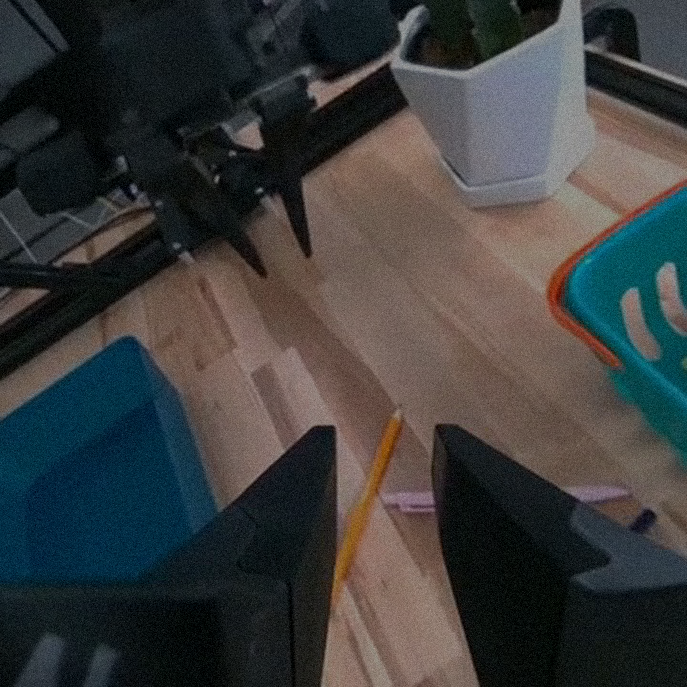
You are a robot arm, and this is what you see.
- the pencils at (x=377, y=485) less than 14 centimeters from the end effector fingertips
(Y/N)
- N
